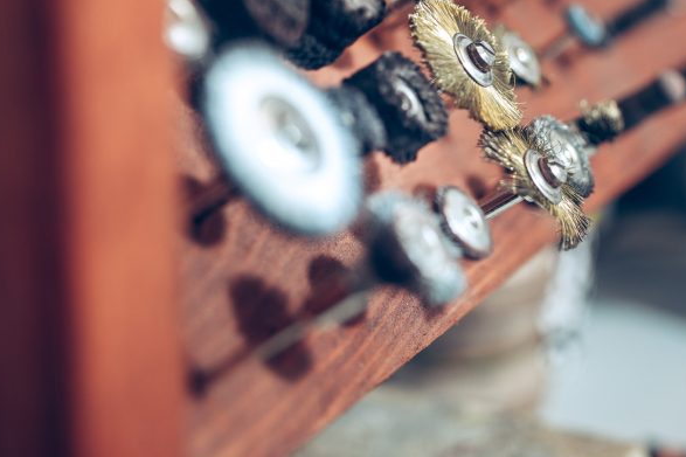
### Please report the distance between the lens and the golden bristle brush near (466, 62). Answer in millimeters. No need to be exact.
Maybe 227 mm.

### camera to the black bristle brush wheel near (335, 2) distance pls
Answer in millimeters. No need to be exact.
Roughly 223 mm.

